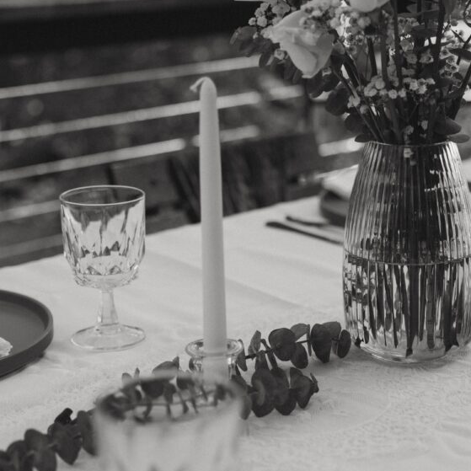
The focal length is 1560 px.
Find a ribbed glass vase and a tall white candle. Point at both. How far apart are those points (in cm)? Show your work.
Ribbed glass vase: pixel (410, 253), depth: about 131.5 cm
Tall white candle: pixel (211, 220), depth: about 126.5 cm
Gap across the image: about 16.9 cm
Depth gap = 131.5 - 126.5 = 5.0 cm
Straight-line distance = sqrt(gap across the image^2 + depth gap^2) = sqrt(16.9^2 + 5.0^2) = 17.6 cm
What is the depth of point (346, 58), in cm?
128.8
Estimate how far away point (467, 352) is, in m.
1.390
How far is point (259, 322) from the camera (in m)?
1.488
